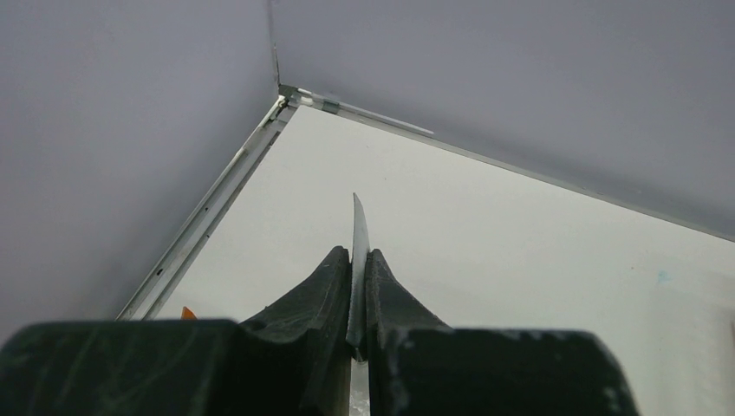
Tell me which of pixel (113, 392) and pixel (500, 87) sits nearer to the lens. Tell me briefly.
Closer: pixel (113, 392)
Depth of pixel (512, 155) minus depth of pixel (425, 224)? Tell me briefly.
Roughly 3 inches.
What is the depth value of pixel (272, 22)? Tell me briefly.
Approximately 17 inches.
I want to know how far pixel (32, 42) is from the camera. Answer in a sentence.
Pixel (32, 42) sits about 8 inches away.
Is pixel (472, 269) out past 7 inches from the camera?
Yes.
